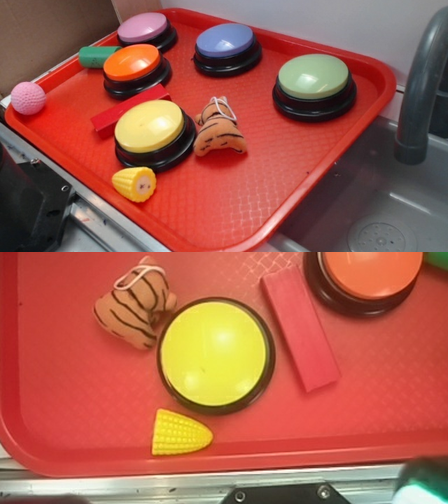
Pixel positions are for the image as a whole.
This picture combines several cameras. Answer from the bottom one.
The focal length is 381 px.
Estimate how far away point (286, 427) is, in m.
0.29
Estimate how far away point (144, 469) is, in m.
0.27
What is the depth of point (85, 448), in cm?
28.4
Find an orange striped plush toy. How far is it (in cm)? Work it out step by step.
Position in the image: (134, 305)
Endpoints: (114, 333), (167, 281)
Span in the image = √((167 - 114)² + (333 - 281)²) = 74 px
Real span ≈ 5.2 cm
Distance = focal length · real span / span in the image = 381 · 5.2 / 74 = 26.8 cm
